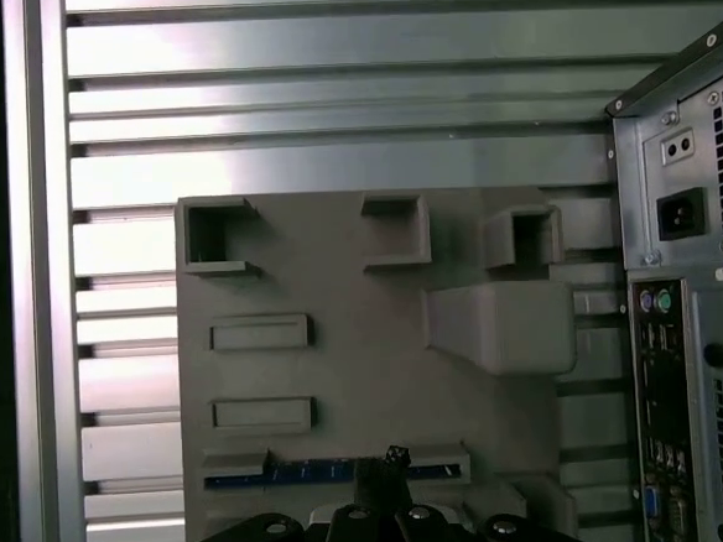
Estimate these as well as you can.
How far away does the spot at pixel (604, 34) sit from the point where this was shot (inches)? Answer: 12.2 in.
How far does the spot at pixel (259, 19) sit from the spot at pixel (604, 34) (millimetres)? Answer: 213 mm.
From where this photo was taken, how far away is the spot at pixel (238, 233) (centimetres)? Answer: 28.2 cm.
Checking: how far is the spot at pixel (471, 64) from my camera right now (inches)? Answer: 11.9 in.
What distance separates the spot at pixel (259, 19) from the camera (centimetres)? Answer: 29.9 cm.
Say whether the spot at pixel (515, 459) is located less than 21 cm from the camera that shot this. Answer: No.
